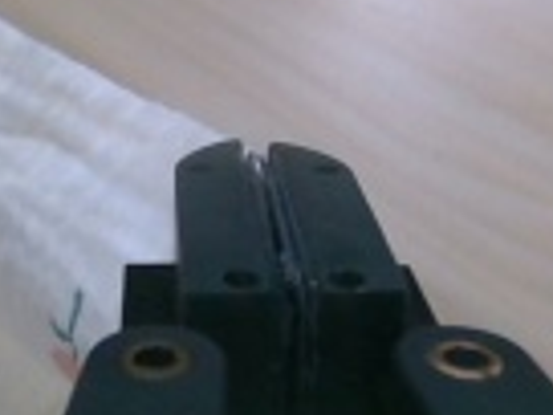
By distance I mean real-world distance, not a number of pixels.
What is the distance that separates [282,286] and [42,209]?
0.191 feet

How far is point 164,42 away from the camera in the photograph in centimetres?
35.0

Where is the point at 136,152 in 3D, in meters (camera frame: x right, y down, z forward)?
(-0.019, -0.008, 0.120)

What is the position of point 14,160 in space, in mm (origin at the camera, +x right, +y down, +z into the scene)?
(-42, -7, 137)

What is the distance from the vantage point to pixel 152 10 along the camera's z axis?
1.197 ft

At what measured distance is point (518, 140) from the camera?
309 mm

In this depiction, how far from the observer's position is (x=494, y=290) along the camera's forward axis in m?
0.268

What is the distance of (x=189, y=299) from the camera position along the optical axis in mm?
75

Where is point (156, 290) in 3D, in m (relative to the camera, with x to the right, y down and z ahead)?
(-0.011, 0.008, 0.081)

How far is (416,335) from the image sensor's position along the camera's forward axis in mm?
74

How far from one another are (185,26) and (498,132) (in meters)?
0.130

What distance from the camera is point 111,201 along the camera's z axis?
0.118 meters

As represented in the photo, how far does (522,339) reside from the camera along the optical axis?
257mm

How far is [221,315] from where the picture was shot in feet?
0.246

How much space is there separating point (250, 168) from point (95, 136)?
36 millimetres

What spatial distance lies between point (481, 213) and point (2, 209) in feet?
0.619

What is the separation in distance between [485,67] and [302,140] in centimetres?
7.8
